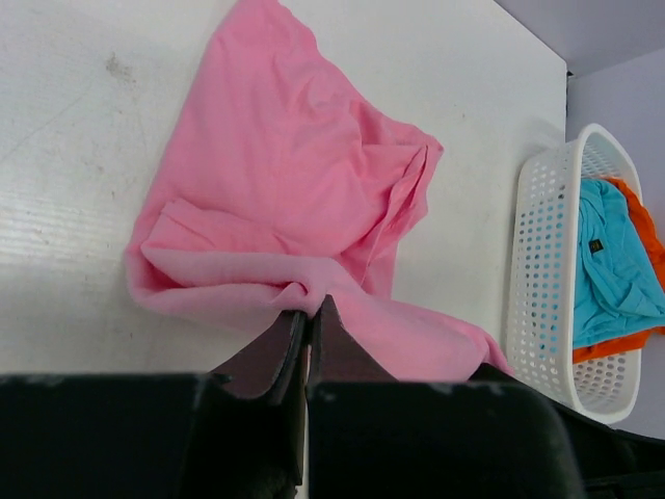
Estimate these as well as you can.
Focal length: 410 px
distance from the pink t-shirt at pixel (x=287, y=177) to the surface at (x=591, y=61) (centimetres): 60.3
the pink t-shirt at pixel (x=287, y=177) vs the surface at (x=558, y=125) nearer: pink t-shirt at pixel (x=287, y=177)
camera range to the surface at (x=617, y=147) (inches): 21.1
